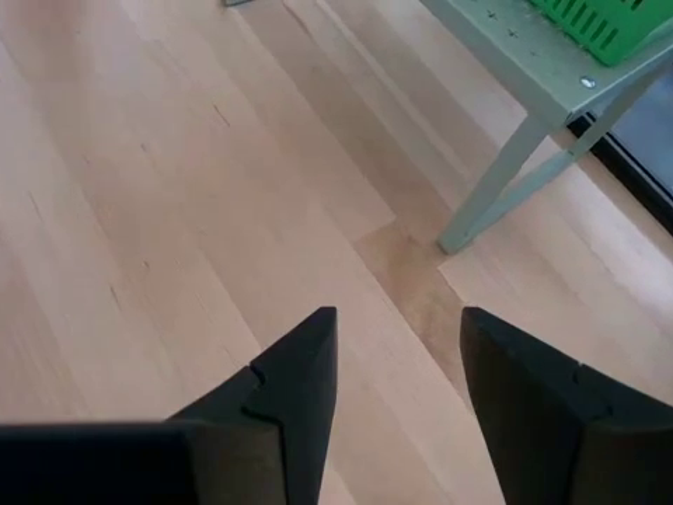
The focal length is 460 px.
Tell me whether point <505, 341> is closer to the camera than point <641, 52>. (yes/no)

Yes

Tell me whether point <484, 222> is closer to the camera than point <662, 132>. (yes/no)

Yes

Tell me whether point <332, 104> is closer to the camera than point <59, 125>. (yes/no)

No

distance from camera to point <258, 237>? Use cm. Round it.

32 cm

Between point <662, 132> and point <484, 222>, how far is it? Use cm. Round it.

207 cm

